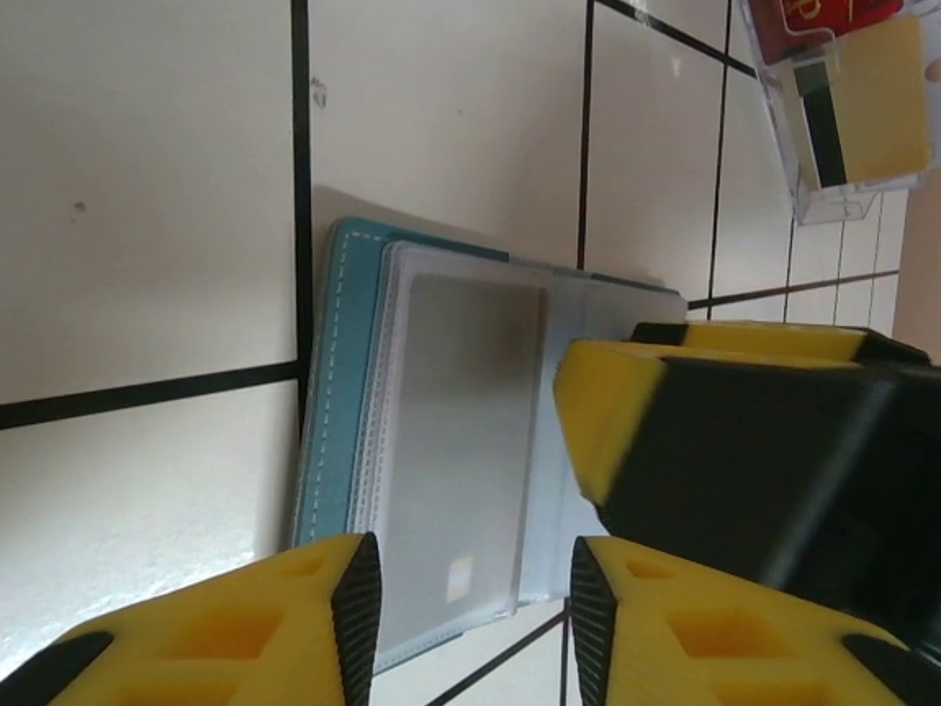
From the camera's viewpoint, is the card holder at (359, 425) to the left of the gripper? Yes or no?
=> Yes
In the wrist camera image, which vertical direction is the tray at (832, 207) from the card holder at (359, 425)? Reply with down or up.
=> Up
Is the tray at (832, 207) positioned on the right or on the left of the card holder at (359, 425), as seen in the image?
=> Right
Moving forward 0.02 metres, would the gripper's fingertips go farther than the card holder at (359, 425)? Yes or no?
=> No
